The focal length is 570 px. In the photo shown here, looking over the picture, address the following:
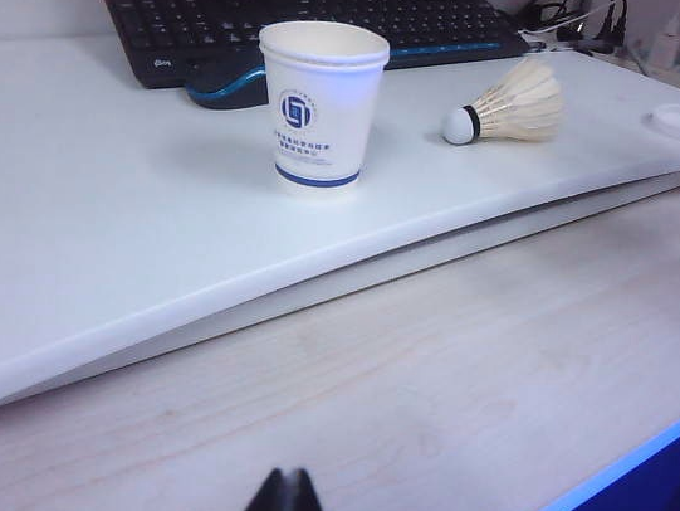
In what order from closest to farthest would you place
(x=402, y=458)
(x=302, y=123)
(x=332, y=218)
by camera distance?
(x=402, y=458)
(x=302, y=123)
(x=332, y=218)

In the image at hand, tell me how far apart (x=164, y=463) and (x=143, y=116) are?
0.27 metres

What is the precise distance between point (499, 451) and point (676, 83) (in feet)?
2.16

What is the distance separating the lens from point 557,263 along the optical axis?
41.5 centimetres

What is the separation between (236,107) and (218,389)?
0.834ft

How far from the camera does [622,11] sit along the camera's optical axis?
78.4cm

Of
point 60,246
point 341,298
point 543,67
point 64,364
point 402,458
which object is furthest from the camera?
point 543,67

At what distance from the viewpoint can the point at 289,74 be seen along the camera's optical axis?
0.30 m

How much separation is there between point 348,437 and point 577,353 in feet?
0.51

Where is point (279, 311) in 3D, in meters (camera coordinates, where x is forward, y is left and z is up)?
(0.331, 0.035, -0.033)

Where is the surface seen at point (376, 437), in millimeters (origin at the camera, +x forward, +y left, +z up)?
(277, -18, -88)

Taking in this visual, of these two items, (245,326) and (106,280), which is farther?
(245,326)

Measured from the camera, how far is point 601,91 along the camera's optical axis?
57.7 cm

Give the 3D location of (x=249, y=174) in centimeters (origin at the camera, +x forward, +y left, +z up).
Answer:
(37.2, 5.9, 5.3)

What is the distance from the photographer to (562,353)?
1.108 ft

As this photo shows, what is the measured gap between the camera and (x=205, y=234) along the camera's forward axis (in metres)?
0.31

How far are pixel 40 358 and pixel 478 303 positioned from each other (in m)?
0.25

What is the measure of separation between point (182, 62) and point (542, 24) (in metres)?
0.56

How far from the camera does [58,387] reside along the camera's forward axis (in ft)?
0.94

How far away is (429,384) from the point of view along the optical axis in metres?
0.31

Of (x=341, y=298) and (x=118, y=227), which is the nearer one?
(x=118, y=227)

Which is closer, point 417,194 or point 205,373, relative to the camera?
point 205,373

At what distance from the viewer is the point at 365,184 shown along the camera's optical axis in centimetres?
37.4
